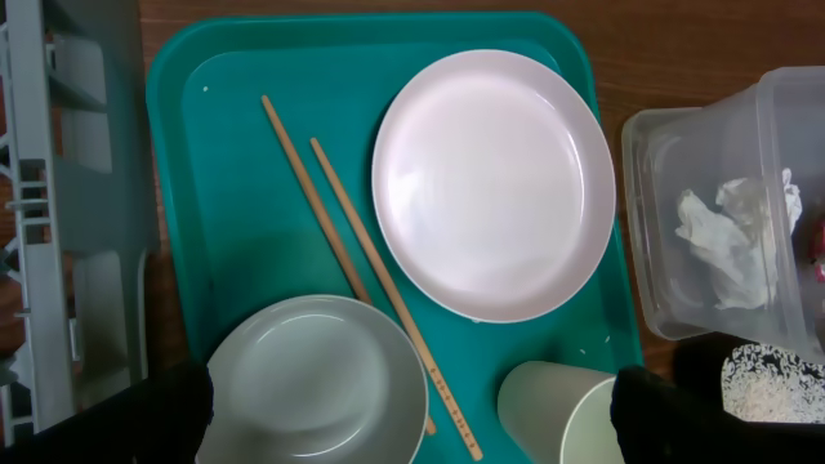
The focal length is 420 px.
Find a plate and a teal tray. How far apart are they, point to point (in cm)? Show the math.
Plate: at (494, 184), depth ~ 30.1 cm
Teal tray: at (330, 65), depth ~ 27.3 cm
Difference across the image ~ 13.5 cm
Depth difference = 30.1 - 27.3 = 2.8 cm
Total distance = sqrt(difference across the image**2 + depth difference**2) = sqrt(13.5**2 + 2.8**2) = 13.8 cm
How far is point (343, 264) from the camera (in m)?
0.265
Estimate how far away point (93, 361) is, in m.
0.173
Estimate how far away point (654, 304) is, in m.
0.339
